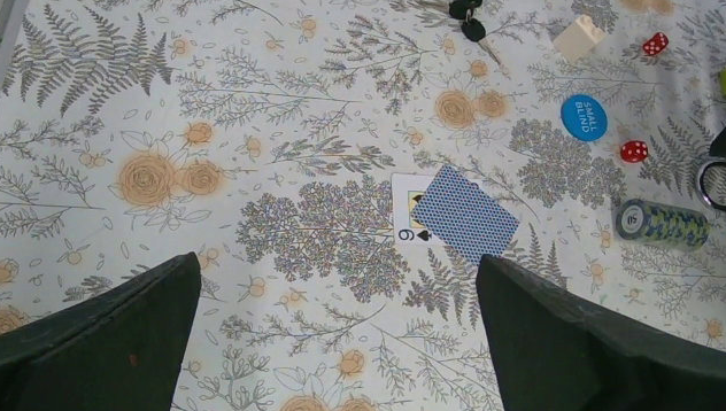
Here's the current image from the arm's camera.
Pick the nearer of point 197,361 and point 379,254.
Point 197,361
I'd like the distance from the camera to point 84,276. Give it in centimetres.
34.8 centimetres
Depth reading at point 360,210 in centimetres?
41.6 centimetres
Which is the more faraway one, point 671,264 or point 15,370?
Point 671,264
How far away from the viewer does point 260,114 sit in centimetres?
41.7 centimetres
